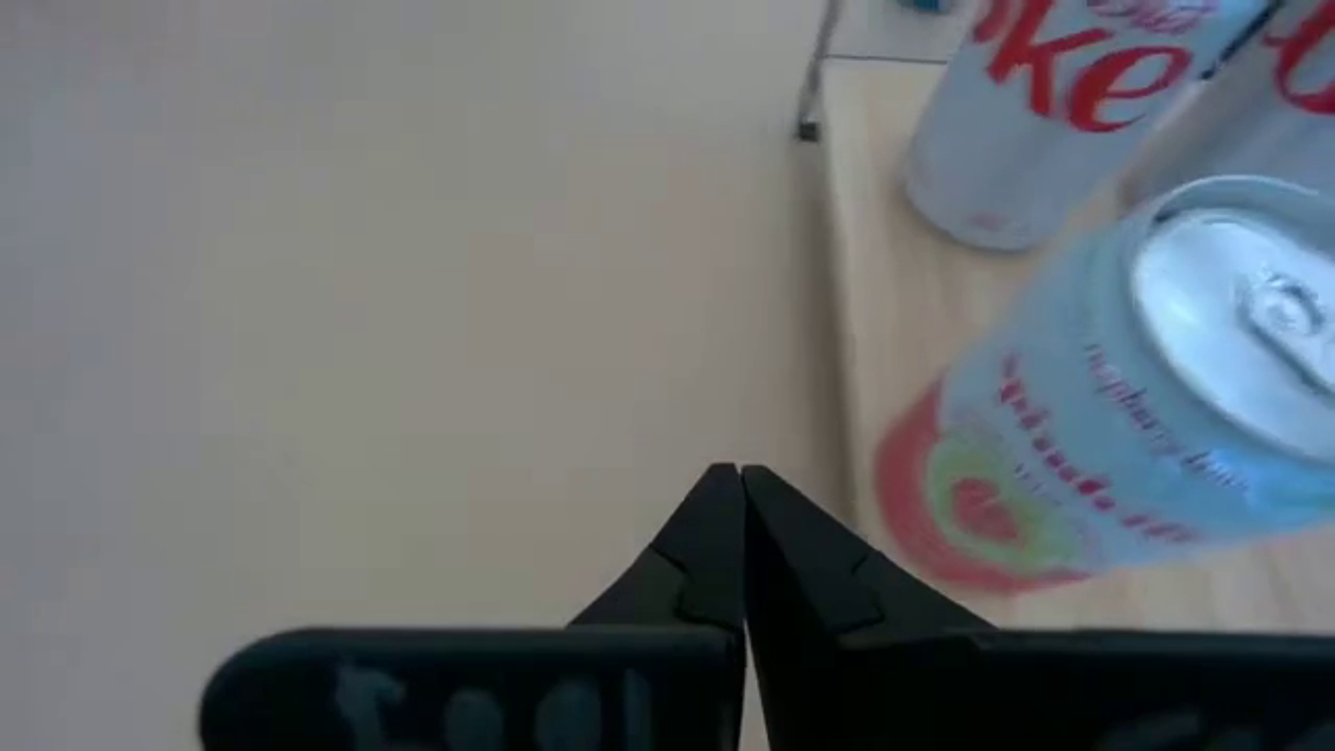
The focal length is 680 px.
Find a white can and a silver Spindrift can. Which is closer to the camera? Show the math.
White can: pixel (1069, 71), depth ~ 18.4 cm
Silver Spindrift can: pixel (1114, 445), depth ~ 12.8 cm
Depths: 12.8 < 18.4
Closer: silver Spindrift can
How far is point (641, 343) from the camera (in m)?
0.278
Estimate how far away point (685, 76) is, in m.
0.355
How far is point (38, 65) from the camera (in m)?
0.329
